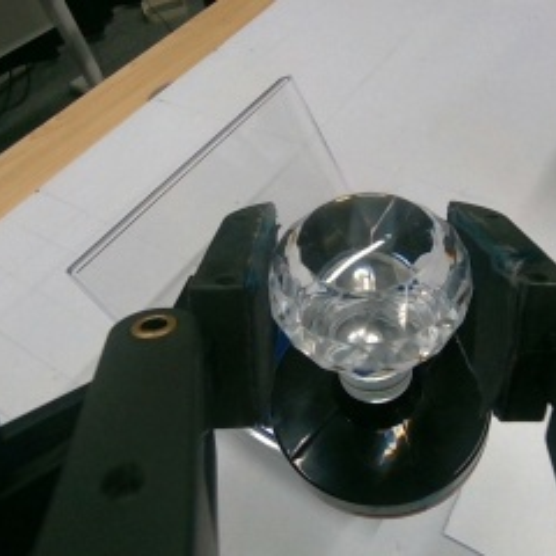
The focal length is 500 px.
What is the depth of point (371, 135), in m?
0.356
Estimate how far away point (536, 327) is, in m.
0.082
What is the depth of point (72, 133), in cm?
42.3
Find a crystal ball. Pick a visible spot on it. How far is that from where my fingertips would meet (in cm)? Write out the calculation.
Where the fingertips would meet: pixel (358, 256), depth ≈ 10.8 cm
Crystal ball: pixel (392, 318), depth ≈ 8.8 cm
Forward = object depth - fingertip depth = 8.8 - 10.8 = -2.0 cm
Right of the fingertips ≈ 0.5 cm
Down from the fingertips ≈ 1.2 cm
Total distance = √(forward² + right² + down²) = √((-2.0)² + 0.5² + 1.2²) = 2.4 cm
